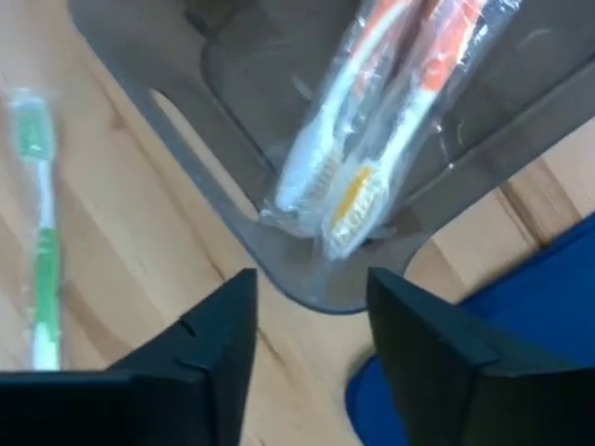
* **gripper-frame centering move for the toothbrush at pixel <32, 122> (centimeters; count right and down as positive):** [-13.8, -3.1]
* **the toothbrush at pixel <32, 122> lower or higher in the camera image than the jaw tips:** higher
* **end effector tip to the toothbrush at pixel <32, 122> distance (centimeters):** 18.0
